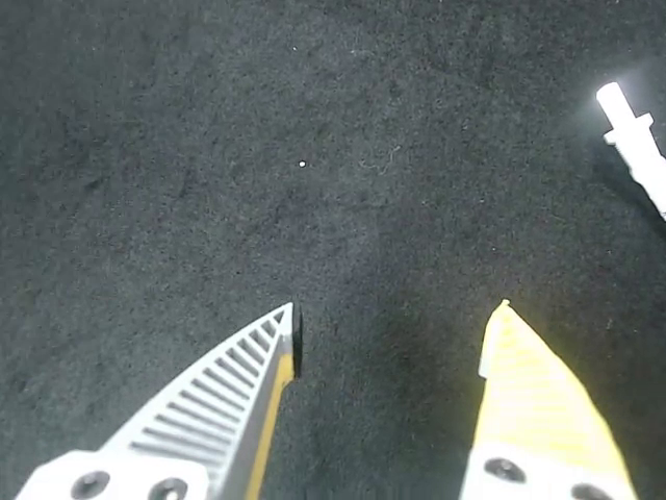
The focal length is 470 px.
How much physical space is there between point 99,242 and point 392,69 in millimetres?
136

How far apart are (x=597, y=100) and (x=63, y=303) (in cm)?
22.0

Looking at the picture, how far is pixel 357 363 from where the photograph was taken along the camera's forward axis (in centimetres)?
17.0

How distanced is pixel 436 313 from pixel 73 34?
19.0 cm

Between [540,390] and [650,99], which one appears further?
[650,99]

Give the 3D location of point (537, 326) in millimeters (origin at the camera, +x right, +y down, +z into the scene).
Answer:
(77, 29, 169)

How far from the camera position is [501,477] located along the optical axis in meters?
0.075

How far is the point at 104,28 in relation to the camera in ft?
0.668

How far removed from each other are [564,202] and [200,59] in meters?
0.156

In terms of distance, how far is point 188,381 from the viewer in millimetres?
97

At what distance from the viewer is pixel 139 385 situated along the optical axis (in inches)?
6.85

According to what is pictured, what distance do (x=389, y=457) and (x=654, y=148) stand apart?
14.0 cm

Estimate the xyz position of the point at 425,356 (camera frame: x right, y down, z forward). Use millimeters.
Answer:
(37, 40, 169)

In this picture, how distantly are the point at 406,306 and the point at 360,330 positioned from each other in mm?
19

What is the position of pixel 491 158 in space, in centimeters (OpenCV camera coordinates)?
(6.5, -3.3, 18.2)

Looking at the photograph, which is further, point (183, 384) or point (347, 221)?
point (347, 221)

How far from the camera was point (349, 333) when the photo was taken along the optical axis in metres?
0.172

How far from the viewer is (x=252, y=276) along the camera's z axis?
0.588 ft

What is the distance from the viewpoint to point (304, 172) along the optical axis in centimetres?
18.6

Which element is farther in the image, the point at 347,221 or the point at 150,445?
the point at 347,221

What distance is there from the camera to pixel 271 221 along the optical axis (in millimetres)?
183
